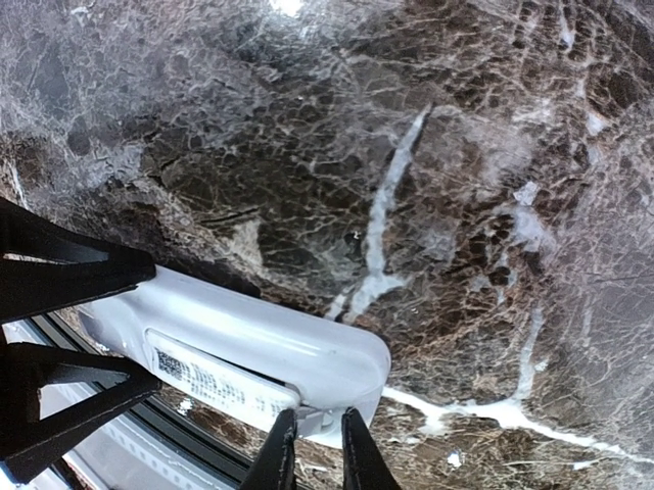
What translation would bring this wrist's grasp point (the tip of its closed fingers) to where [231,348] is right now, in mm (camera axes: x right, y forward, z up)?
(-26, 5, 22)

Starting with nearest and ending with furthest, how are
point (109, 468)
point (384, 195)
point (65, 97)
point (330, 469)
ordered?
point (330, 469) → point (384, 195) → point (65, 97) → point (109, 468)

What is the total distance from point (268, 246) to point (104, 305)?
0.071 m

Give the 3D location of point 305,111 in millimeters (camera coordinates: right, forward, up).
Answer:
(-3, 83, 33)

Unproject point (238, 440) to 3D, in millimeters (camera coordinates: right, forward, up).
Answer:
(-40, 158, -100)

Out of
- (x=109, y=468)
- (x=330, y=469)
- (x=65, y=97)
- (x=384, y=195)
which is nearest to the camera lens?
(x=330, y=469)

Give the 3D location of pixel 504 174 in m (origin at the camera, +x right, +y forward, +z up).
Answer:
(0.044, 0.073, 0.017)

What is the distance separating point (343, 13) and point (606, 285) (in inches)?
3.82

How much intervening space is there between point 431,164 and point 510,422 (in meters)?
0.094

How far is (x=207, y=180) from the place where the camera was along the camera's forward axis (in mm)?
100

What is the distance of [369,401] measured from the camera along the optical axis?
9.2cm

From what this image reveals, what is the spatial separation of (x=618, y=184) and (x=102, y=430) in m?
0.357

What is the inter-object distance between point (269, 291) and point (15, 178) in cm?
16.5

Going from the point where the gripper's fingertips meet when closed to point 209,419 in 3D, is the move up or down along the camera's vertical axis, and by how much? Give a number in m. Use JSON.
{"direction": "down", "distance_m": 0.036}

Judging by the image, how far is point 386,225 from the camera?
8.8 centimetres

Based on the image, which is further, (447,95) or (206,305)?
(206,305)

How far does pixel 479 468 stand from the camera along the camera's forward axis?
11.4 cm

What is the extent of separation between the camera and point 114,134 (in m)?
0.106

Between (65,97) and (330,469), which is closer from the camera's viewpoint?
(330,469)

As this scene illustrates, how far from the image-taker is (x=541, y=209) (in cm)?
7.2

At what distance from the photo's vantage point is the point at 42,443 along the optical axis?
3.19 inches

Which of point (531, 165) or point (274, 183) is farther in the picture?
point (274, 183)

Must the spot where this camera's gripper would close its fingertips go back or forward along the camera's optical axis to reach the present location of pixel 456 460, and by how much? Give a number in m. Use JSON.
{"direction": "forward", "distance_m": 0.022}

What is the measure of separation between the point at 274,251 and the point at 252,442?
111mm

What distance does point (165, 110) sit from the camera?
9.5 centimetres

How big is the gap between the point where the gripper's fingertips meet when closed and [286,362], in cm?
2.1

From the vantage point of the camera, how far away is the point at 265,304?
102 millimetres
